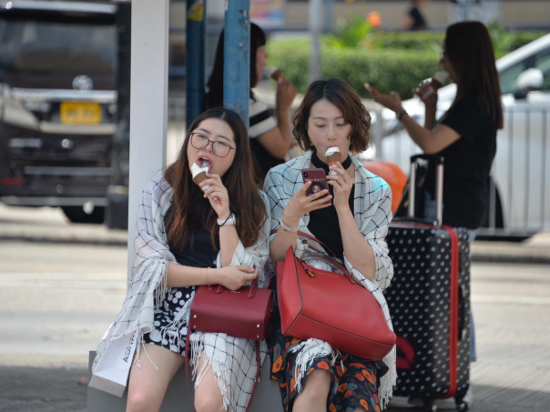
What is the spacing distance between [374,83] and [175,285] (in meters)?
29.9

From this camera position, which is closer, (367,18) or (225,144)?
(225,144)

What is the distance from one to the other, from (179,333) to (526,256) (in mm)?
12954

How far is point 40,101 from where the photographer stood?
21.2 metres

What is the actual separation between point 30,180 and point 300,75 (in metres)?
18.1

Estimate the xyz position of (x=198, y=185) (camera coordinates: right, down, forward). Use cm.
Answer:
(-28, -7, 730)

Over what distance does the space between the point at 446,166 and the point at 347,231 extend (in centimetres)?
256

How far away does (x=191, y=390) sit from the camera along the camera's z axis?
7.28m

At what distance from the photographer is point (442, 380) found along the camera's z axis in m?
8.72

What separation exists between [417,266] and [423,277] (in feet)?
0.21

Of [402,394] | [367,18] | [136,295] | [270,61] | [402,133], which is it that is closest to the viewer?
[136,295]

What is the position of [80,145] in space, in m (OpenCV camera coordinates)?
(-2.05, -0.64, 21.47)

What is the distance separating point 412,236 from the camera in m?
8.82

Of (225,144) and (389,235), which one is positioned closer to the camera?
(225,144)

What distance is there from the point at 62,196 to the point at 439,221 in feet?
41.7

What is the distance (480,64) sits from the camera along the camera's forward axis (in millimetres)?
9576

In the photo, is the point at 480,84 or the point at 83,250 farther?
the point at 83,250

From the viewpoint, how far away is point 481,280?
1749 cm

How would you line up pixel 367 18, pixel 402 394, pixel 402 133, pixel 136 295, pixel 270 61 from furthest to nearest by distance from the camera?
pixel 367 18
pixel 270 61
pixel 402 133
pixel 402 394
pixel 136 295

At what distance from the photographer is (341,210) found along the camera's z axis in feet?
23.3

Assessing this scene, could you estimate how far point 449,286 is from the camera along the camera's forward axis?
877 cm

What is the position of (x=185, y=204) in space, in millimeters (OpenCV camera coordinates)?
(-321, -7, 7311)

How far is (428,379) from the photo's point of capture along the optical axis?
871cm
